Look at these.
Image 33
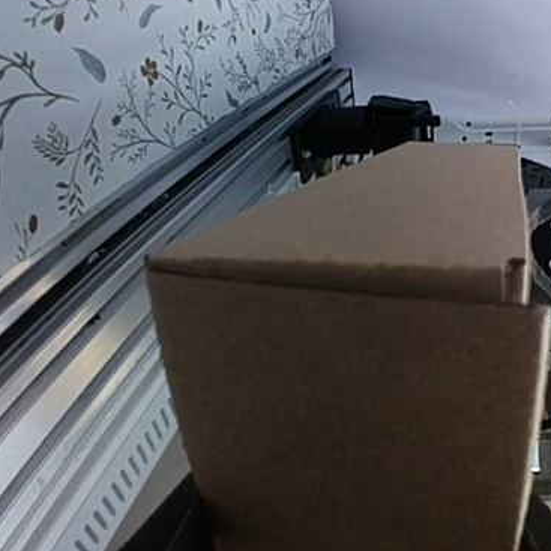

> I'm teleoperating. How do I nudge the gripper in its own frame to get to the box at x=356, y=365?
Shift 0.0 cm right, 4.6 cm up and 1.5 cm back.
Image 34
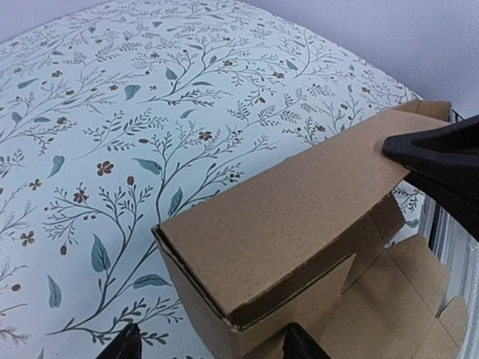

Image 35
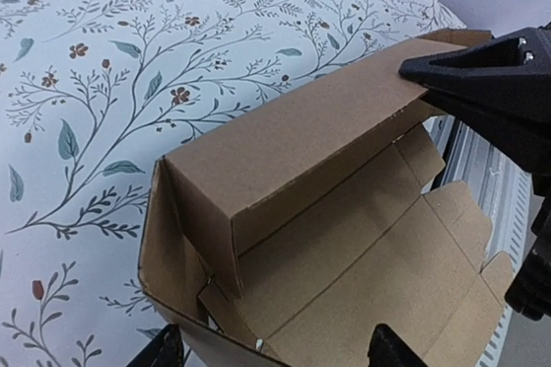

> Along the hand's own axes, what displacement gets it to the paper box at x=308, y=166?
Travel 1.0 cm right, 4.3 cm up and 3.6 cm forward.
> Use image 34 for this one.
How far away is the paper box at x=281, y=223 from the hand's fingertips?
Around 4.9 cm, I'd say.
